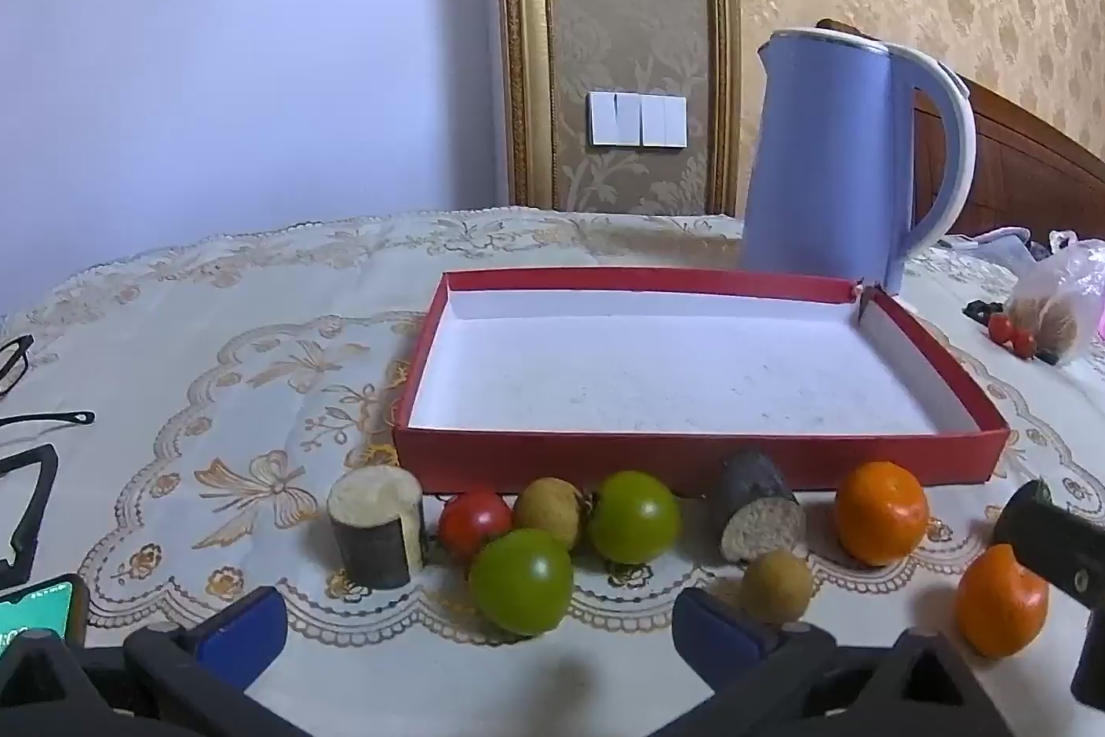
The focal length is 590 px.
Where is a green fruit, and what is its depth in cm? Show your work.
Pixel: (520, 578)
Endpoints: (507, 533), (540, 633)
Apparent size = √((540 - 507)² + (633 - 533)²) = 105 px
Real size ≈ 3.5 cm
Depth = focal length · real size / apparent size = 590 · 3.5 / 105 = 19.7 cm
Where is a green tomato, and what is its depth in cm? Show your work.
Pixel: (634, 524)
Endpoints: (622, 563), (649, 476)
Apparent size = √((649 - 622)² + (563 - 476)²) = 91 px
Real size ≈ 3.3 cm
Depth = focal length · real size / apparent size = 590 · 3.3 / 91 = 21.4 cm
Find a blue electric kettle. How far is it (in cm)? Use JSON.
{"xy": [834, 160], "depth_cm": 34.2}
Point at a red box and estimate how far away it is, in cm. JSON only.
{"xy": [581, 376], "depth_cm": 32.6}
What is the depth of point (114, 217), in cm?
82.4
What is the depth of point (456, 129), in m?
0.871
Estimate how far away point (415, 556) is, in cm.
21.2
